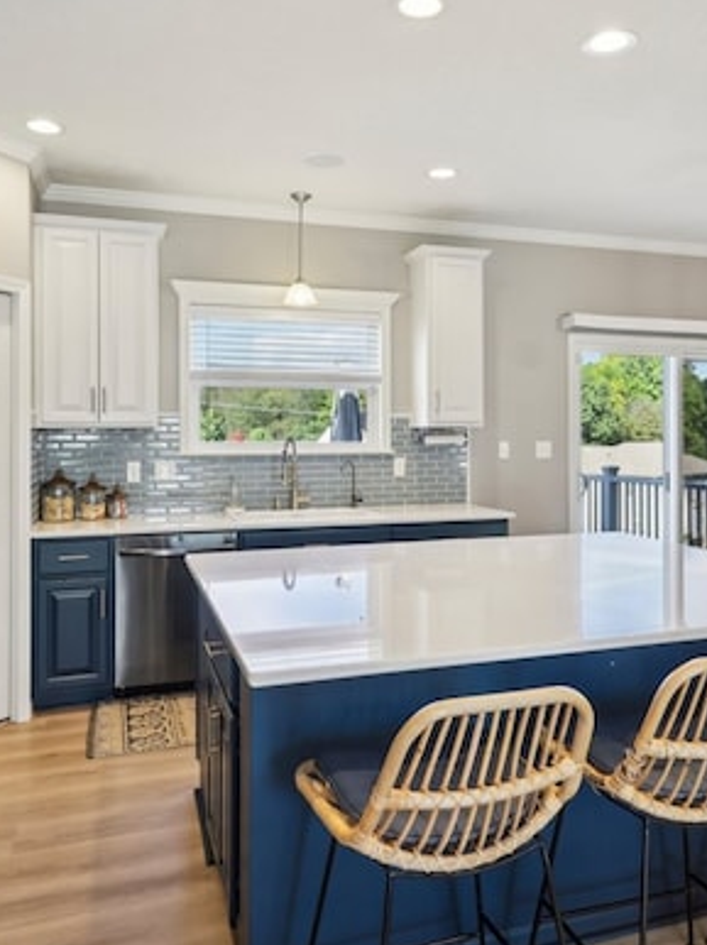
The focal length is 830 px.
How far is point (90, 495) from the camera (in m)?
4.324
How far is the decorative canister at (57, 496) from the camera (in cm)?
431.2
